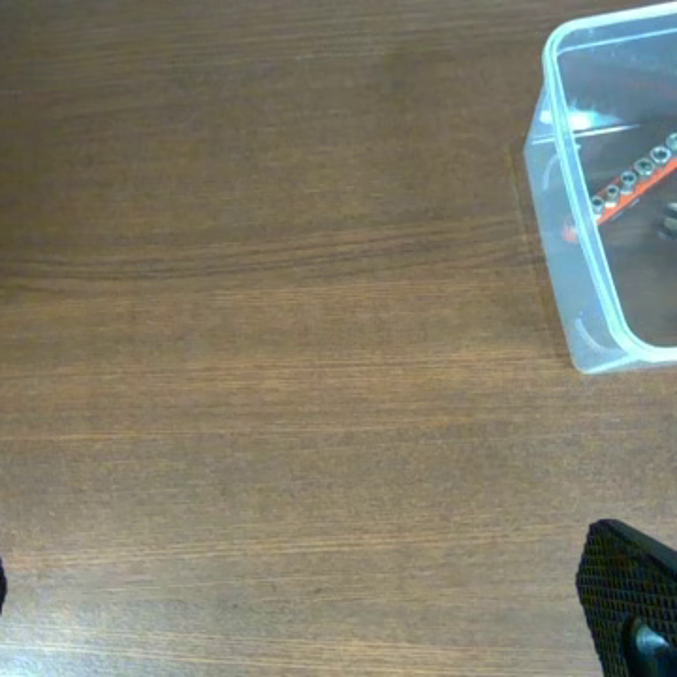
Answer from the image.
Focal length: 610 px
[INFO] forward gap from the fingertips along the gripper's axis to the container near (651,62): 12 in
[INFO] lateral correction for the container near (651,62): right
